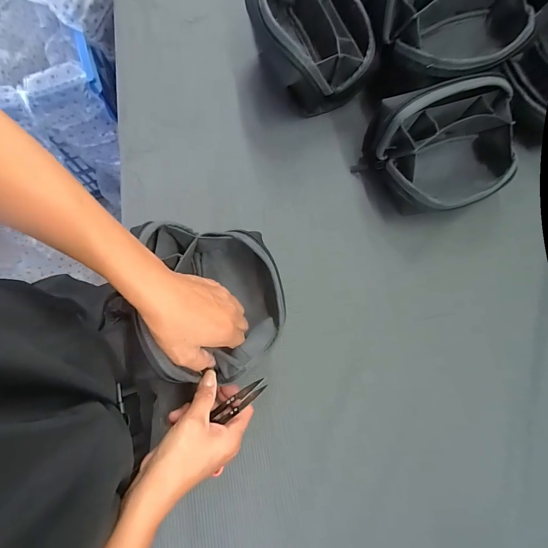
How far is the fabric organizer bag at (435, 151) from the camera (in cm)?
39.0
